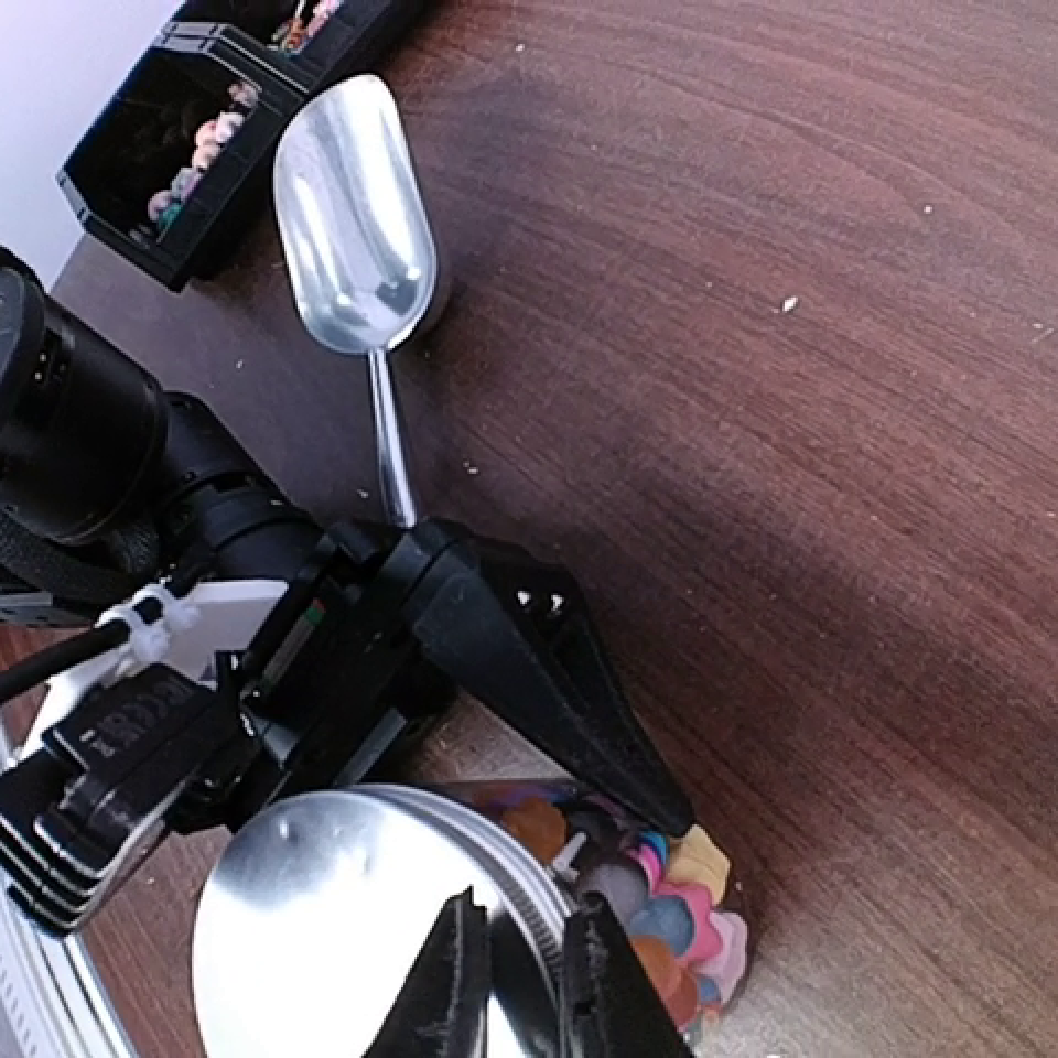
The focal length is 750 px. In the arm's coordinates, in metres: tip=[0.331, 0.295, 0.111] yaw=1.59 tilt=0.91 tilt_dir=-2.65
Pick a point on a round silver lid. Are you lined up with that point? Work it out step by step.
Round silver lid: at (322, 898)
Going straight down, the gripper lands at: (525, 924)
Gap right in the image ~ -0.036 m
Gap up in the image ~ 0.001 m
Image right, in the arm's axes = (cos(yaw), sin(yaw)) = (cos(1.59), sin(1.59)) = (-0.019, 1.000)
Image up, in the arm's axes = (-sin(yaw), cos(yaw)) = (-1.000, -0.019)
Move = gap right * image right + gap up * image up = -0.036 * (-0.019, 1.000) + 0.001 * (-1.000, -0.019) = (0.000, -0.036) m
New position = tip + move = (0.331, 0.295) + (0.000, -0.036) = (0.331, 0.259) m
Distance to move = sqrt(0.000**2 + (-0.036)**2) = 0.036 m
Lined up (within 0.02 m)? 0.036 >= 0.02, so no
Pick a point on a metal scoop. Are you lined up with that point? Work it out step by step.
Metal scoop: at (358, 243)
Going straight down, the gripper lands at: (525, 924)
Gap right in the image ~ -0.098 m
Gap up in the image ~ 0.206 m
Image right, in the arm's axes = (cos(yaw), sin(yaw)) = (cos(1.59), sin(1.59)) = (-0.019, 1.000)
Image up, in the arm's axes = (-sin(yaw), cos(yaw)) = (-1.000, -0.019)
Move = gap right * image right + gap up * image up = -0.098 * (-0.019, 1.000) + 0.206 * (-1.000, -0.019) = (-0.204, -0.102) m
New position = tip + move = (0.331, 0.295) + (-0.204, -0.102) = (0.127, 0.193) m
Distance to move = sqrt((-0.204)**2 + (-0.102)**2) = 0.228 m
Lined up (within 0.02 m)? 0.228 >= 0.02, so no
